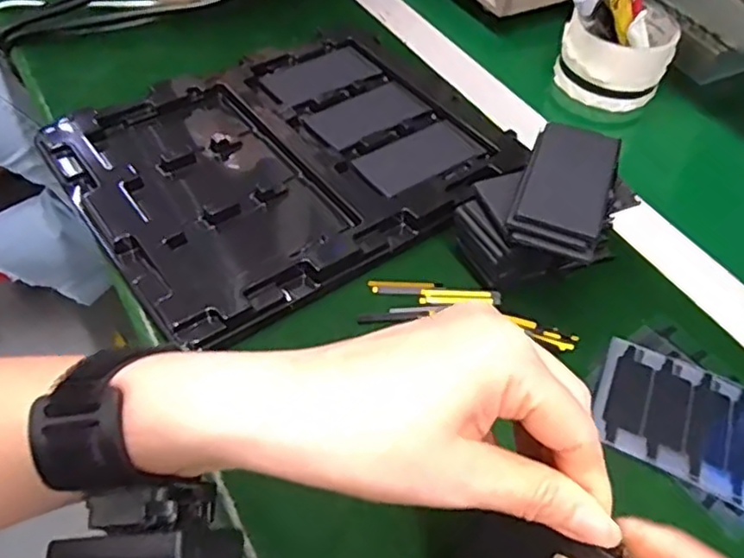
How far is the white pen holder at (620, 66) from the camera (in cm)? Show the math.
Edge pixels: (556, 59), (673, 58)
True span ~ 9.7 cm
Apparent span = sqrt((673 - 556)**2 + (59 - 58)**2) = 117 px
Focal length ~ 630 px
Distance = focal length * true span / apparent span = 630 * 9.7 / 117 = 52.2 cm
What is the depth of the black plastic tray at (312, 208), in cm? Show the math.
Edge pixels: (106, 253), (436, 76)
True span ~ 25.7 cm
Apparent span = sqrt((436 - 106)**2 + (253 - 76)**2) = 374 px
Distance = focal length * true span / apparent span = 630 * 25.7 / 374 = 43.3 cm
